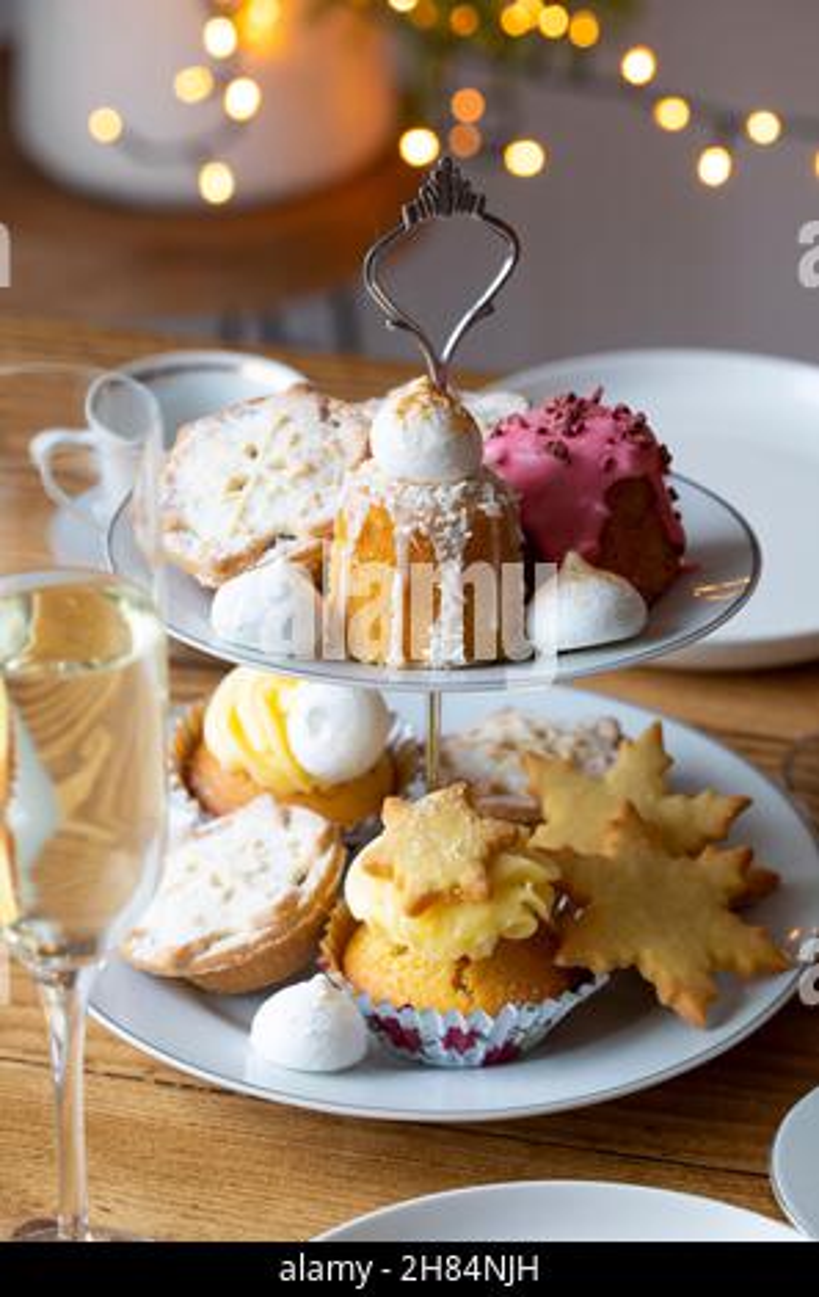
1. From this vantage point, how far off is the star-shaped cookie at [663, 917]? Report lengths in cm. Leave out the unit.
108.6
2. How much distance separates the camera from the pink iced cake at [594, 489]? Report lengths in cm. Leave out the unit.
107.7
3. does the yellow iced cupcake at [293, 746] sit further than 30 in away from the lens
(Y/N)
Y
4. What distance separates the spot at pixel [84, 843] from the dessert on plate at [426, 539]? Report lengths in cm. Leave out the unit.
18.2
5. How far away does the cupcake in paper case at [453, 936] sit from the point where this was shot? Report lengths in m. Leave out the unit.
1.050
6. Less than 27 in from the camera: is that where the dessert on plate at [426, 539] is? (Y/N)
N
